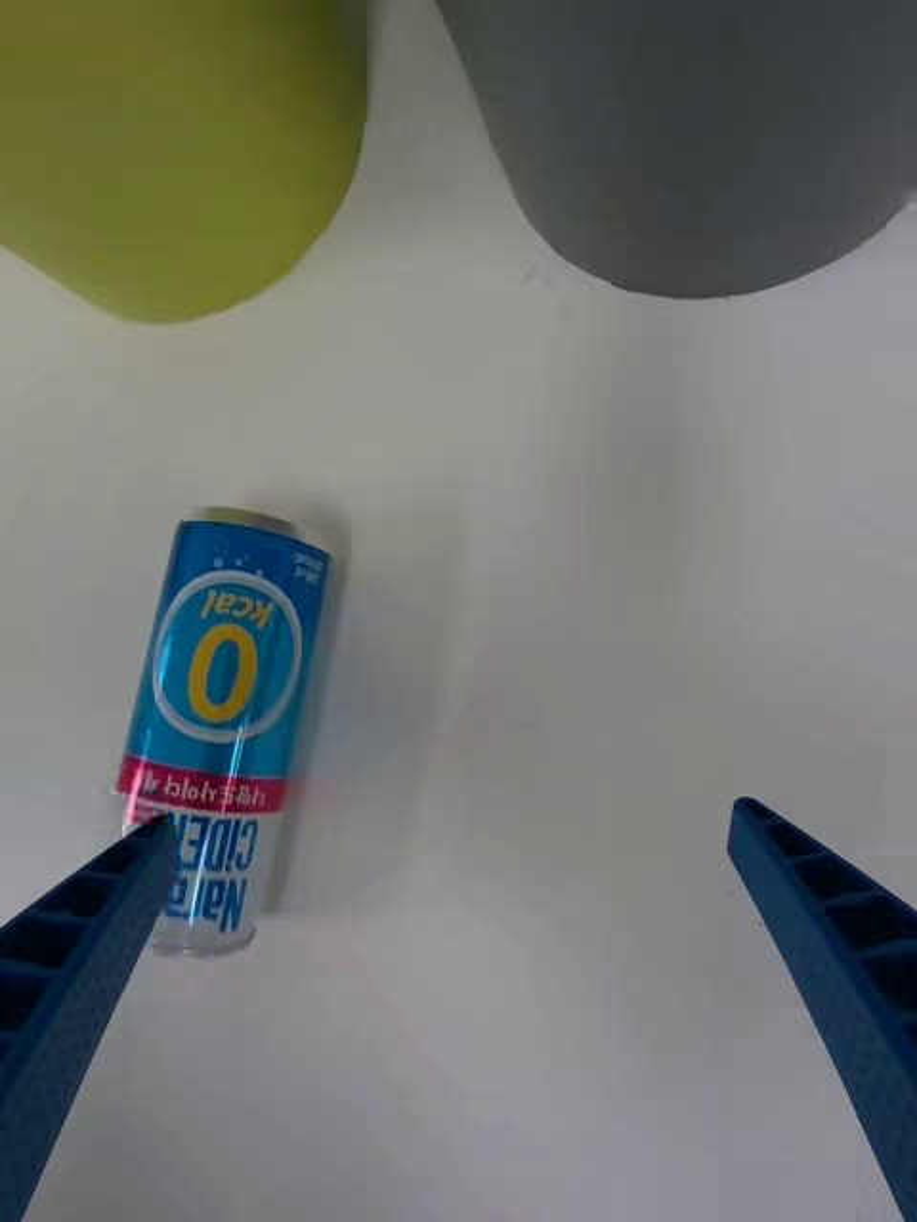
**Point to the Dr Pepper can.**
I can't see the Dr Pepper can here.

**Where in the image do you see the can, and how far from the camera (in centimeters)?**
(216,720), 22.3 cm

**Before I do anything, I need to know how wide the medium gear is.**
I can't spot any medium gear.

